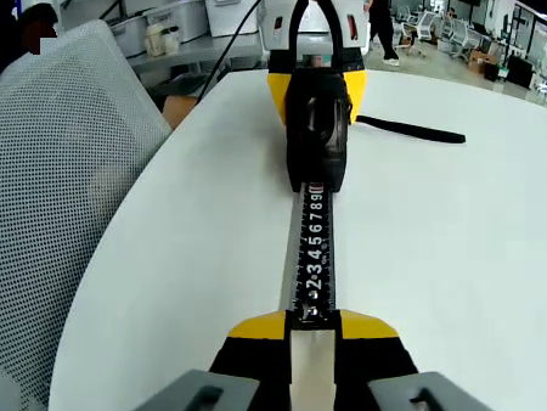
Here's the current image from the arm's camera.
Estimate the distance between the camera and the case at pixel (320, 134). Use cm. 17.3
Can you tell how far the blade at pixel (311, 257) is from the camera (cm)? 14.8
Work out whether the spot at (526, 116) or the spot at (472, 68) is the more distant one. spot at (472, 68)
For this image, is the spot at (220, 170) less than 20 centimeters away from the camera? nope
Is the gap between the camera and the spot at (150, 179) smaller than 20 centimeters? nope
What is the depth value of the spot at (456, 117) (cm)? 29.1
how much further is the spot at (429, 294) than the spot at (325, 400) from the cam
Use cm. 3.1
